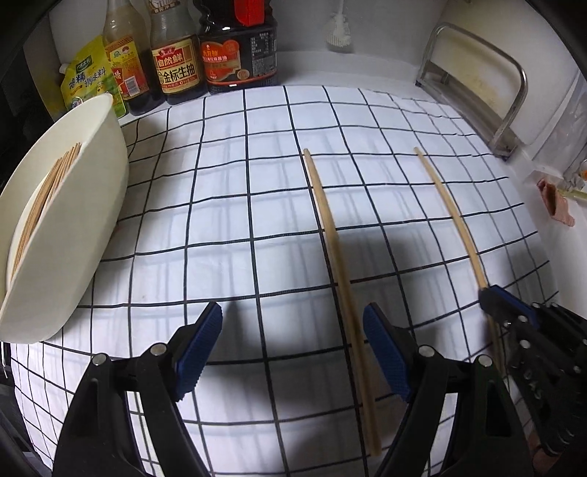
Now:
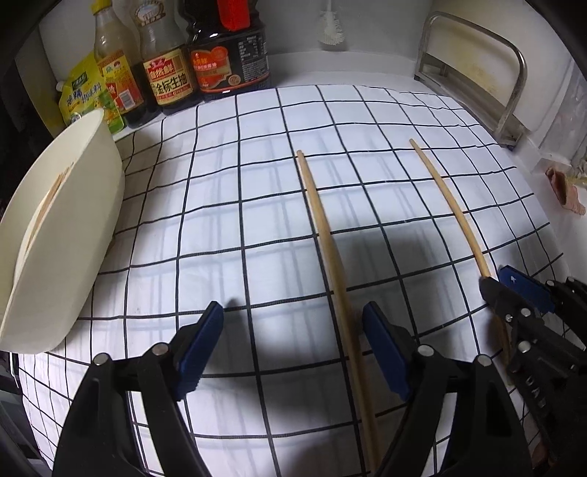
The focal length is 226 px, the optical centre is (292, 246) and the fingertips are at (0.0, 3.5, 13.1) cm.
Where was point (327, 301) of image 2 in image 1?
[332, 292]
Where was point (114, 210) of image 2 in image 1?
[119, 197]
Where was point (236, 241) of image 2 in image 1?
[245, 232]
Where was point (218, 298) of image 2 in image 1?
[226, 288]
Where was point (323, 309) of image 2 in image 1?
[328, 299]
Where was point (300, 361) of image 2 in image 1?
[306, 348]
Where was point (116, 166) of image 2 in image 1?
[122, 152]
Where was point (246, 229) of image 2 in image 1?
[254, 221]
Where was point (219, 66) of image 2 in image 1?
[229, 60]
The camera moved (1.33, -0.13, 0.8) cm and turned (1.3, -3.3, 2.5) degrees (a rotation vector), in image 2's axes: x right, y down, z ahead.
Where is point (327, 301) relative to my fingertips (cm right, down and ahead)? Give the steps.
In image 1: (332, 292)
Lens distortion: small
Corrected for the turn = (332, 292) rotated by (-1.3, 3.3, -2.5) degrees = (348, 296)
Parallax in x = 348 − 327 = 21 px
Pixels from centre = 348 − 292 = 56 px
Depth = (focal length × move right − pixels from centre × move ahead) ÷ parallax = (226 × 1.33 − 56 × 0.8) ÷ 21 = (300.58 − 44.8) ÷ 21 = 255.78 ÷ 21 = 12.2 cm
Right of the camera = (x − centre x) × depth ÷ focal length = (327 − 292) × 12.2 ÷ 226 = 1.9 cm
Down from the camera = (y − centre y) × depth ÷ focal length = (301 − 246) × 12.2 ÷ 226 = 3.0 cm
Offset = (right, down, depth) − fingertips = (1.9, 3.0, 12.2) − (0.0, 3.5, 13.1) = (1.9, -0.5, -0.9) cm
Between the fingers? yes
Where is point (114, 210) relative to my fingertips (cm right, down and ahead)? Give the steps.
In image 1: (119, 197)
Lens distortion: too large to triangulate
Depth ≈ 14.5 cm
Right of the camera ≈ -15.1 cm
Down from the camera ≈ -3.1 cm
Offset = (right, down, depth) − fingertips = (-15.1, -3.1, 14.5) − (0.0, 3.5, 13.1) = (-15.1, -6.6, 1.4) cm
Between the fingers? no
